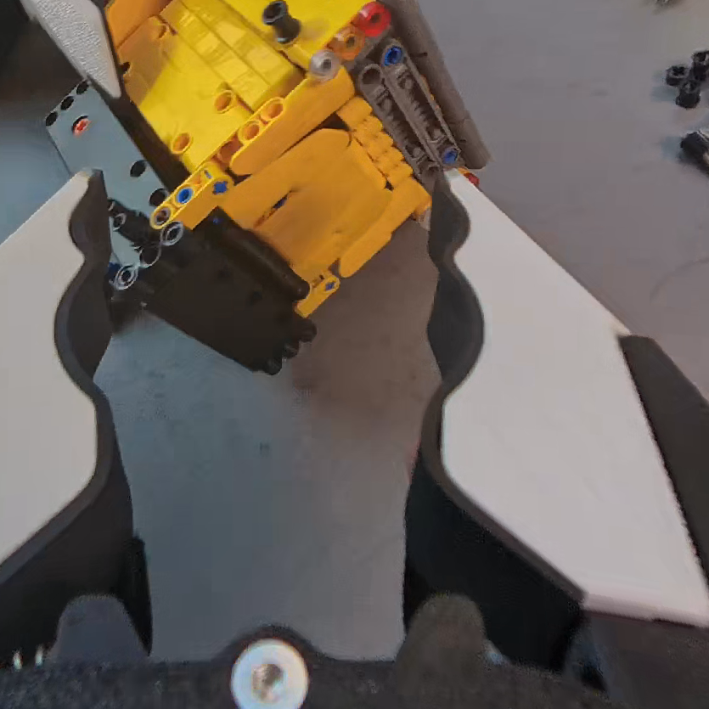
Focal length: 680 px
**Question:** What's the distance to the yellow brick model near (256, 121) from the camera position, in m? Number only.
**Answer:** 0.164

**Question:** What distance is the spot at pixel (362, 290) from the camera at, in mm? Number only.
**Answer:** 243

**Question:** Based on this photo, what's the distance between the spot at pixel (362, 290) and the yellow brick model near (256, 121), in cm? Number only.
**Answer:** 9.0

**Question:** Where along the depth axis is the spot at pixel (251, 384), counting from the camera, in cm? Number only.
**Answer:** 23.7

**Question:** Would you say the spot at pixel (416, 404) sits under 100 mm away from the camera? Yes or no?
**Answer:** No.

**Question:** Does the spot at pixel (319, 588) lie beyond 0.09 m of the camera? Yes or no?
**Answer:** Yes.

